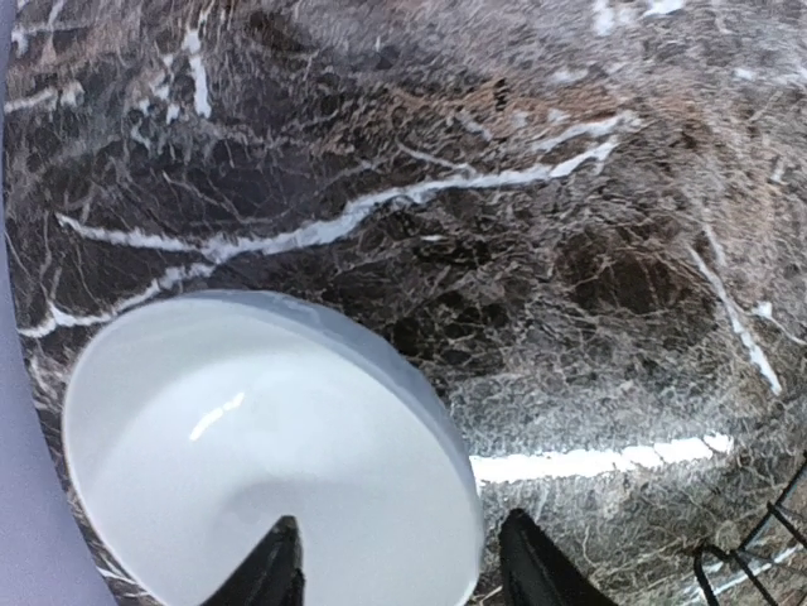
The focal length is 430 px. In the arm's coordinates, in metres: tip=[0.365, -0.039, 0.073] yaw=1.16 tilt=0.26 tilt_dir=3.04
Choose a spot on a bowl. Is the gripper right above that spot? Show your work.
Bowl: at (309, 415)
Where the gripper would land: (415, 427)
Gap right in the picture ~ -0.034 m
Gap up in the picture ~ 0.011 m
Picture right, in the arm's axes = (cos(yaw), sin(yaw)) = (cos(1.16), sin(1.16)) = (0.399, 0.917)
Picture up, in the arm's axes = (-sin(yaw), cos(yaw)) = (-0.917, 0.399)
Move = gap right * picture right + gap up * picture up = -0.034 * (0.399, 0.917) + 0.011 * (-0.917, 0.399) = (-0.024, -0.027) m
New position = tip + move = (0.365, -0.039) + (-0.024, -0.027) = (0.341, -0.066) m
Distance to move = sqrt((-0.024)**2 + (-0.027)**2) = 0.036 m
Lined up (within 0.02 m)? 0.036 >= 0.02, so no
